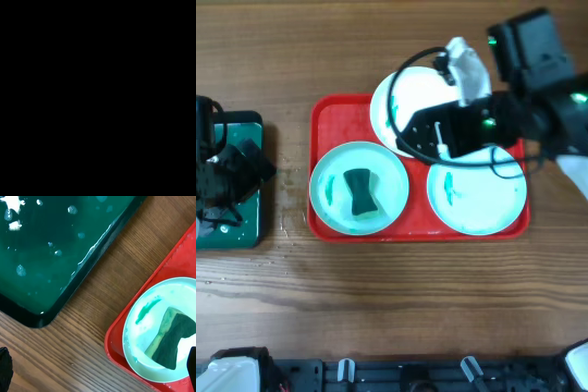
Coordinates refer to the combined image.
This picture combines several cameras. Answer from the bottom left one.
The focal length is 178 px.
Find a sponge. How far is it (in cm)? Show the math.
Pixel: (173, 335)
Opposite edges: (157, 362), (185, 315)
Size in pixels = √((185 − 157)² + (362 − 315)²) = 55 px
True size ≈ 8.7 cm
Depth = focal length × true size ÷ size in pixels = 178 × 8.7 ÷ 55 = 28.2 cm
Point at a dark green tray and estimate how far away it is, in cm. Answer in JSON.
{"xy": [34, 256], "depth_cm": 24.0}
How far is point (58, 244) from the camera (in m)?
0.24
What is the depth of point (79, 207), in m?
0.24
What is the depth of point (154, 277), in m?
0.29
